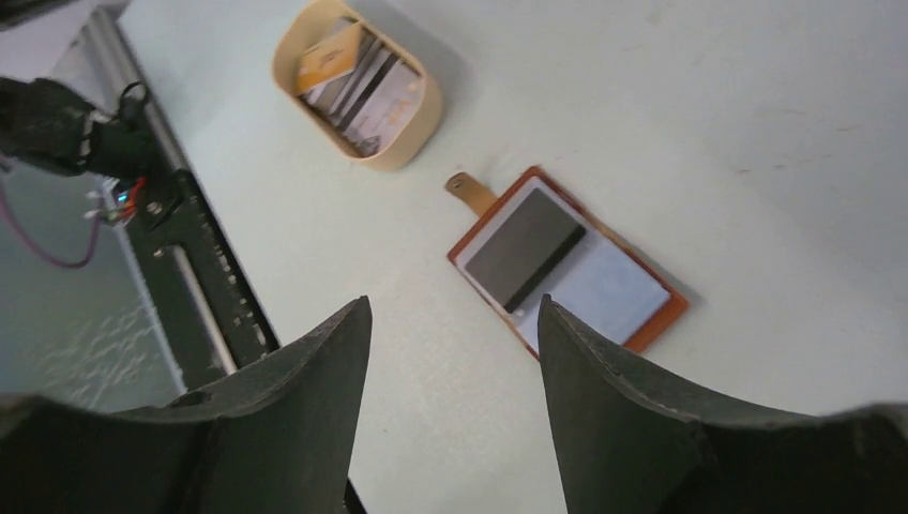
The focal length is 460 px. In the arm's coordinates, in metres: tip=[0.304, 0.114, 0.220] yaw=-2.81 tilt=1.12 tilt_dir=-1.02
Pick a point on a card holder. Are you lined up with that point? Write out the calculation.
Card holder: pixel (462, 186)
Spot straight below the gripper: (573, 325)
Gap right in the picture ≈ -0.078 m
Gap up in the picture ≈ 0.111 m
Picture right, in the arm's axes = (cos(yaw), sin(yaw)) = (cos(-2.81), sin(-2.81)) = (-0.946, -0.326)
Picture up, in the arm's axes = (-sin(yaw), cos(yaw)) = (0.326, -0.946)
Move = gap right * picture right + gap up * picture up = -0.078 * (-0.946, -0.326) + 0.111 * (0.326, -0.946) = (0.110, -0.080) m
Target = tip + move = (0.304, 0.114) + (0.110, -0.080) = (0.414, 0.034) m
Length of the move = sqrt(0.110^2 + (-0.080)^2) = 0.136 m
Lined up (within 0.02 m)? 0.136 >= 0.02, so no
